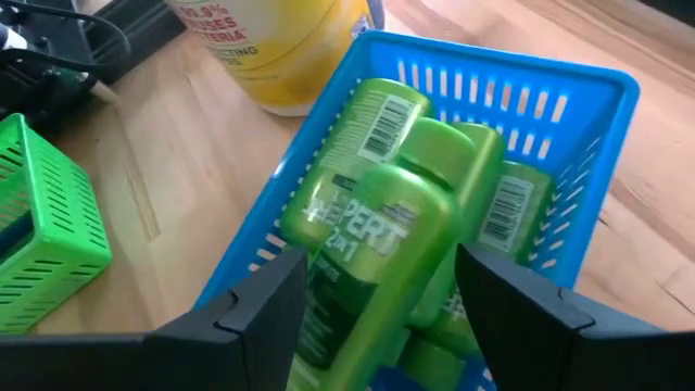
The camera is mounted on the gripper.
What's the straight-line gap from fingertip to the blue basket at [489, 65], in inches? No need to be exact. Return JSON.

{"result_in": 3}

